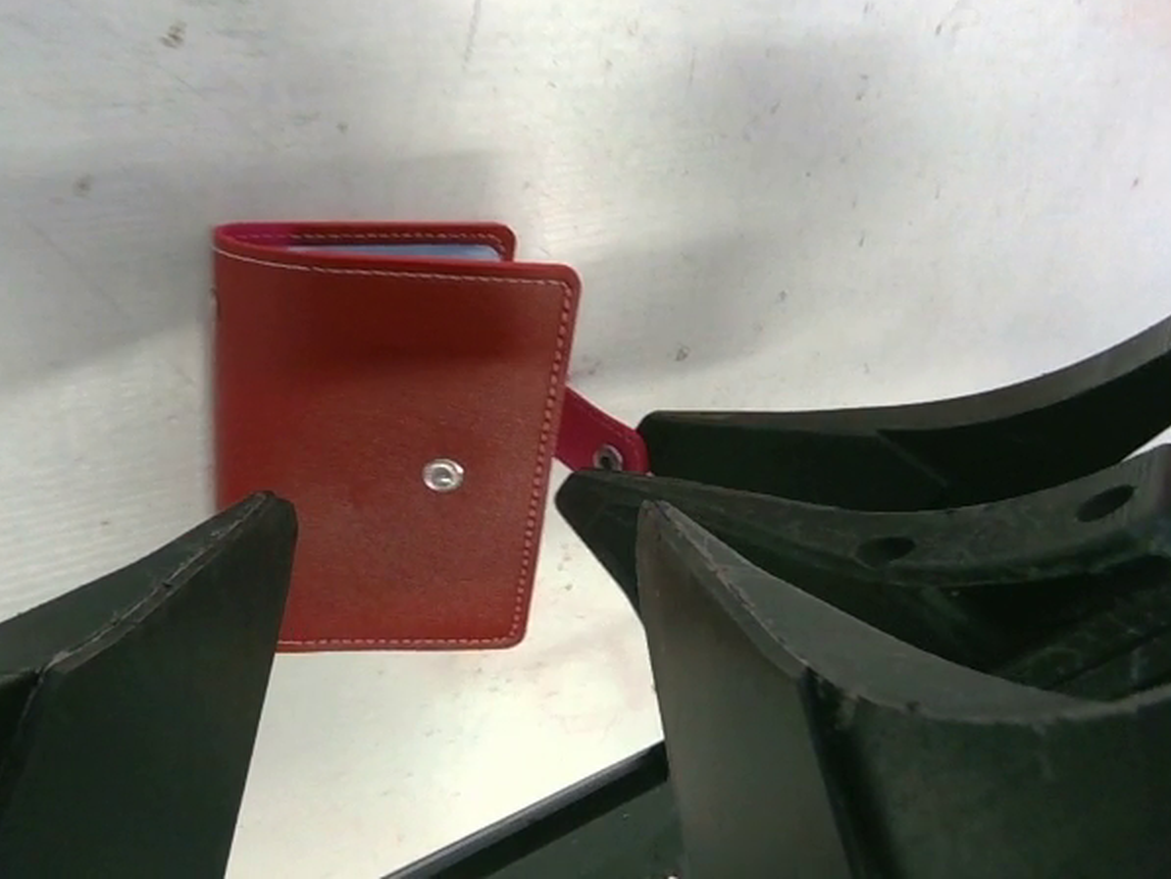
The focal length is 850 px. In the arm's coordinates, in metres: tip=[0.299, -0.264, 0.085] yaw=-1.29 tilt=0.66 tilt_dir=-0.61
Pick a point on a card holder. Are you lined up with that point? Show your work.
Card holder: pixel (393, 350)
Spot straight below the gripper: (354, 407)
Gap right in the picture: about 0.009 m
Gap up in the picture: about 0.012 m
Picture right, in the arm's axes = (cos(yaw), sin(yaw)) = (cos(-1.29), sin(-1.29)) = (0.277, -0.961)
Picture up, in the arm's axes = (-sin(yaw), cos(yaw)) = (0.961, 0.277)
Move = gap right * picture right + gap up * picture up = 0.009 * (0.277, -0.961) + 0.012 * (0.961, 0.277) = (0.014, -0.005) m
Goal = tip + move = (0.299, -0.264) + (0.014, -0.005) = (0.313, -0.269) m
Distance to move = sqrt(0.014^2 + (-0.005)^2) = 0.015 m
Lined up (within 0.02 m)? 0.015 < 0.02, so yes
